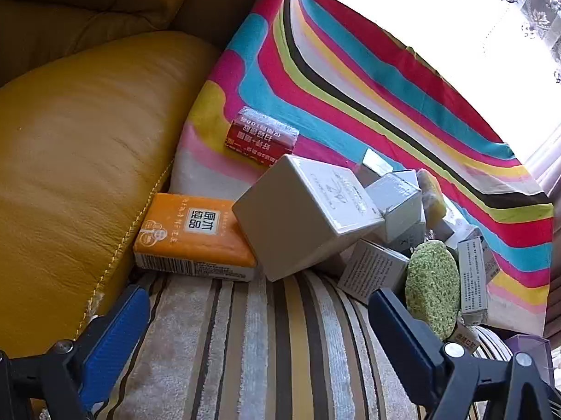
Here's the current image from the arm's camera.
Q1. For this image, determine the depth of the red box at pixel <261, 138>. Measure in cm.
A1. It's about 23 centimetres away.

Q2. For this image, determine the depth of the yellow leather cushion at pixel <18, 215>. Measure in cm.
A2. It's about 11 centimetres away.

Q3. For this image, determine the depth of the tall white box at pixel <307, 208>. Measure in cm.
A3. It's about 14 centimetres away.

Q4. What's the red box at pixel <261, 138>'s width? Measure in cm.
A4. I'd estimate 6 centimetres.

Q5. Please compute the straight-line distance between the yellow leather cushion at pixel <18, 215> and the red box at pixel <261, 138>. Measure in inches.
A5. About 7 inches apart.

